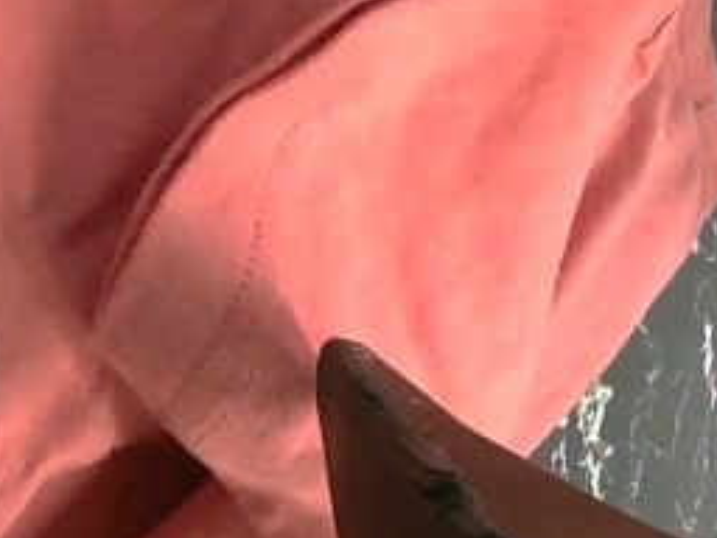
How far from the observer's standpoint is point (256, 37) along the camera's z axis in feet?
0.584

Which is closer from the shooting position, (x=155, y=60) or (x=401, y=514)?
(x=401, y=514)

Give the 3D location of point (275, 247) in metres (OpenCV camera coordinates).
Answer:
(-0.013, -0.003, 0.165)

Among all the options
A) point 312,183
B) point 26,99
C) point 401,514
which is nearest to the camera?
point 401,514

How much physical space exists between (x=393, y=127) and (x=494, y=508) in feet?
0.327

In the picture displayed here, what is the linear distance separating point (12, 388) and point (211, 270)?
3.3 cm

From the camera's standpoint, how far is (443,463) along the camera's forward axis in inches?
3.96

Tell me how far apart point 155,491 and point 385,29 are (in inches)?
3.38

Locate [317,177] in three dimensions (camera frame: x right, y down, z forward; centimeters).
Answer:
(-0.7, -1.4, 17.0)

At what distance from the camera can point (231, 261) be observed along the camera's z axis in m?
0.159

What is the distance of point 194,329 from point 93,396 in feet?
0.072

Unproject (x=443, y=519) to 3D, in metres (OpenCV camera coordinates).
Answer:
(0.006, 0.019, 0.088)

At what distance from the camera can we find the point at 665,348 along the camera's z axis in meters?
0.428

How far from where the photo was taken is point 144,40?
0.513 feet

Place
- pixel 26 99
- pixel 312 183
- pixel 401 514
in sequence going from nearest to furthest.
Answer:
pixel 401 514, pixel 26 99, pixel 312 183

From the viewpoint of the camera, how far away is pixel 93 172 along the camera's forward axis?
155 millimetres

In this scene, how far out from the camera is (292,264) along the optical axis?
0.556 feet

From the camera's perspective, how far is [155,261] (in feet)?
0.492

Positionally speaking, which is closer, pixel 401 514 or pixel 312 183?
pixel 401 514

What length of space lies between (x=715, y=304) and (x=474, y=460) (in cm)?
38.7

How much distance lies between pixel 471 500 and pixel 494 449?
0.015 meters

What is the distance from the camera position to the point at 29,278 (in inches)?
5.86
